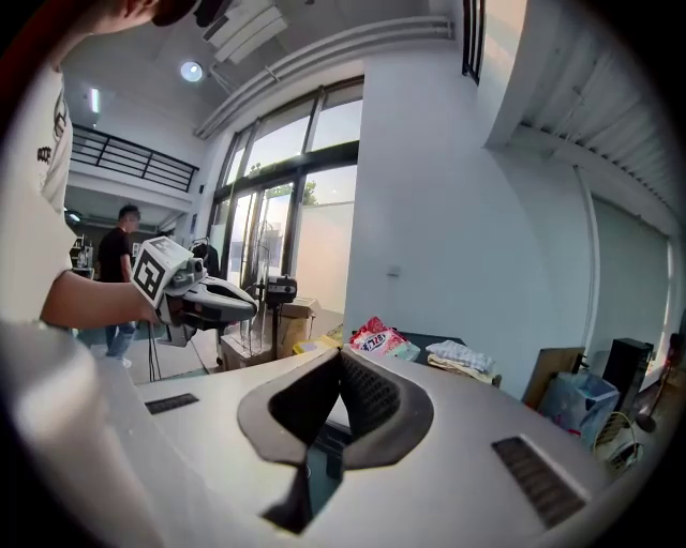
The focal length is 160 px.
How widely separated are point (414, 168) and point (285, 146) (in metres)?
2.189

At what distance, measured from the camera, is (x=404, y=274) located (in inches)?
47.74

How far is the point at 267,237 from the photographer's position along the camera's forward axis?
7.399 feet

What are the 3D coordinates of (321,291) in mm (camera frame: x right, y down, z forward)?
(-257, 233, 1903)

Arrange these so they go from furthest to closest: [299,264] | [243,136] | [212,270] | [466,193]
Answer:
[243,136], [212,270], [299,264], [466,193]

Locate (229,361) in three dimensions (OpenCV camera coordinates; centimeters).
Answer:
(-100.4, 79.6, 116.7)

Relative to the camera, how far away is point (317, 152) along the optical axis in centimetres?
189.8

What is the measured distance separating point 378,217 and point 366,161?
60.9 centimetres

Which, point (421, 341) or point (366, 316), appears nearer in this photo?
point (421, 341)

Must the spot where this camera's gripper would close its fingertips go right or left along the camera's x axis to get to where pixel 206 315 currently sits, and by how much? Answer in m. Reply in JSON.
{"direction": "left", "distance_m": 0.186}

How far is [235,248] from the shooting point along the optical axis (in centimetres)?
256.0

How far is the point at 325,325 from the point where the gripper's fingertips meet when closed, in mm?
1869

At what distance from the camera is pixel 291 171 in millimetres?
2102

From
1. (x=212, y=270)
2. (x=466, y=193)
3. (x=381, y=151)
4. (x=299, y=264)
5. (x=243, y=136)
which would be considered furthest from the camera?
(x=243, y=136)

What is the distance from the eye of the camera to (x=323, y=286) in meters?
1.894

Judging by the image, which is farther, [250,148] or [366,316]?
[250,148]

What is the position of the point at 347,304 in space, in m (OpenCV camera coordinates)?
(0.044, 0.280, 1.380)

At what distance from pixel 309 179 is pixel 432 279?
2.001 meters

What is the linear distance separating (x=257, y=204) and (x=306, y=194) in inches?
37.25

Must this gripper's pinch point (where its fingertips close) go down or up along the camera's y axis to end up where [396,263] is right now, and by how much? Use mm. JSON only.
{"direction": "up", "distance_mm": 118}

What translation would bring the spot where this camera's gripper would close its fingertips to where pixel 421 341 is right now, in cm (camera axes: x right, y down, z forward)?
(43.1, 32.3, 67.5)

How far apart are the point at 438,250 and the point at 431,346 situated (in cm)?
76.4

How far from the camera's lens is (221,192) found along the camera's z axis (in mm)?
2840

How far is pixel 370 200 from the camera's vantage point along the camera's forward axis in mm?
1333

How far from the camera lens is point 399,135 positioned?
1234 millimetres

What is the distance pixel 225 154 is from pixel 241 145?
1.762 ft

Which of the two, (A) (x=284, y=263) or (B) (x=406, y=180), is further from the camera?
(A) (x=284, y=263)
